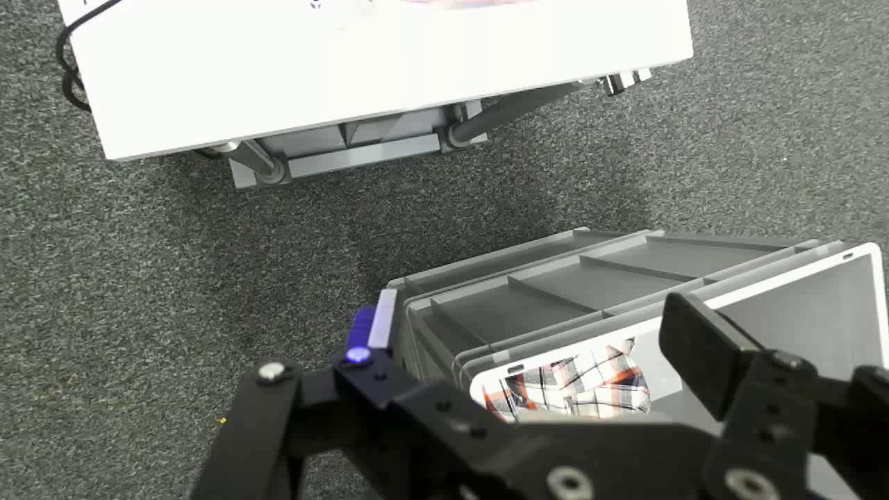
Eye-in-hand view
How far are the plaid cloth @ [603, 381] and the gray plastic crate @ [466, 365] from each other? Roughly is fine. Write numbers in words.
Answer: Forty-two centimetres
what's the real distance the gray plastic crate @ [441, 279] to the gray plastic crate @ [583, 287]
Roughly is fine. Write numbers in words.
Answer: Forty-six centimetres
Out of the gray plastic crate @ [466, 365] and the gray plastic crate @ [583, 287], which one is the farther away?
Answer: The gray plastic crate @ [583, 287]
